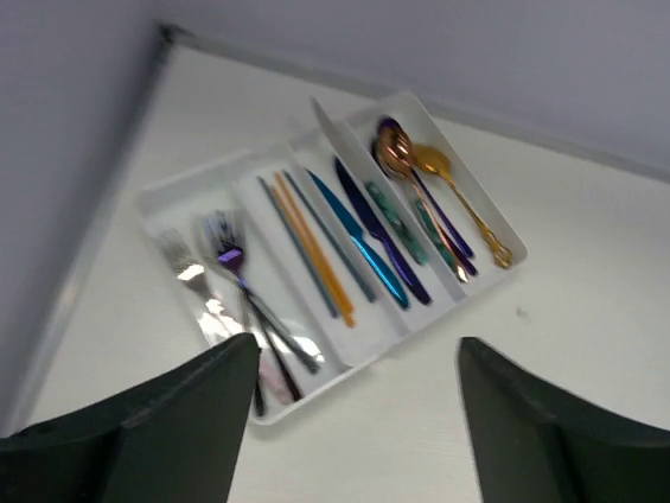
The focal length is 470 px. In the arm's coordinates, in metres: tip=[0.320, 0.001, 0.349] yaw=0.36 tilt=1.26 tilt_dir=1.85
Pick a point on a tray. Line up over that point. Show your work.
Tray: pixel (190, 196)
Where the gripper would land: (289, 428)
Offset right in the image ≈ -0.125 m
Offset up in the image ≈ 0.241 m
Image right, in the arm's axes = (cos(yaw), sin(yaw)) = (cos(0.36), sin(0.36)) = (0.936, 0.352)
Image up, in the arm's axes = (-sin(yaw), cos(yaw)) = (-0.352, 0.936)
Move = offset right × image right + offset up × image up = -0.125 × (0.936, 0.352) + 0.241 × (-0.352, 0.936) = (-0.202, 0.182) m
New position = tip + move = (0.320, 0.001) + (-0.202, 0.182) = (0.118, 0.183) m
Distance to move = √((-0.202)² + 0.182²) = 0.272 m
Already lined up (within 0.02 m)? 0.272 ≥ 0.02, so no
